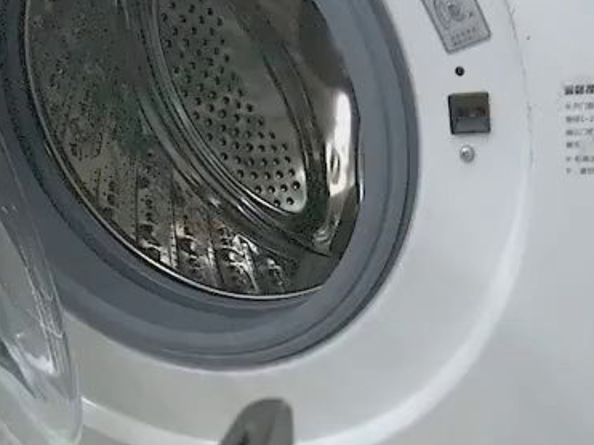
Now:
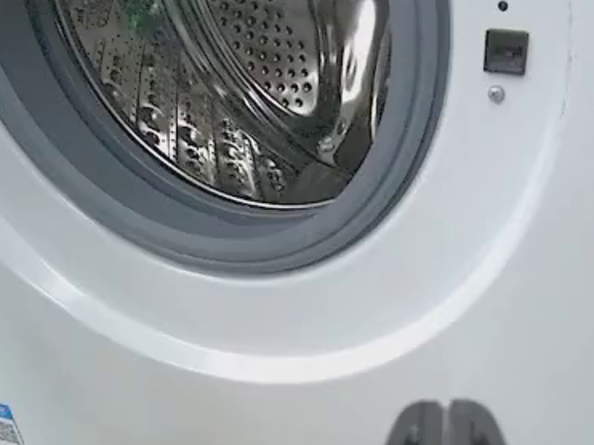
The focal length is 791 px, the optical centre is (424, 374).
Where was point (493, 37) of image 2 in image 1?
[455, 101]
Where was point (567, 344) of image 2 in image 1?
[576, 384]
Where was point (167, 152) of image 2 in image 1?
[170, 264]
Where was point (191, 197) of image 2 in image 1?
[197, 300]
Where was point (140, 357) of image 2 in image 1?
out of view
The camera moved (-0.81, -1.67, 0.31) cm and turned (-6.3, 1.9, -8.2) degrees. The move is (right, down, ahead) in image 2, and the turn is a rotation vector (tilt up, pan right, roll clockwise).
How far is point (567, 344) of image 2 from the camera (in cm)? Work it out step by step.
In image 1: (576, 384)
Lens distortion: small
Without the rotation = (576, 384) rotated by (6.3, -1.9, 8.2) degrees = (553, 317)
Disparity in y = 317 − 344 = -27 px
Pixels from centre = 317 − 374 = -57 px
Depth = (focal length × move down − pixels from centre × move ahead) / disparity = (791 × (-1.67) − (-57) × 0.31) / (-27) = (-1320.97 − (-17.67)) / (-27) = -1303.3 / (-27) = 48.3 cm
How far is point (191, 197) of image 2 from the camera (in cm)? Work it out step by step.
In image 1: (197, 300)
Lens distortion: small
Without the rotation = (197, 300) rotated by (6.3, -1.9, 8.2) degrees = (183, 175)
Disparity in y = 175 − 197 = -22 px
Pixels from centre = 175 − 374 = -199 px
Depth = (focal length × move down − pixels from centre × move ahead) / disparity = (791 × (-1.67) − (-199) × 0.31) / (-22) = (-1320.97 − (-61.69)) / (-22) = -1259.28 / (-22) = 57.2 cm
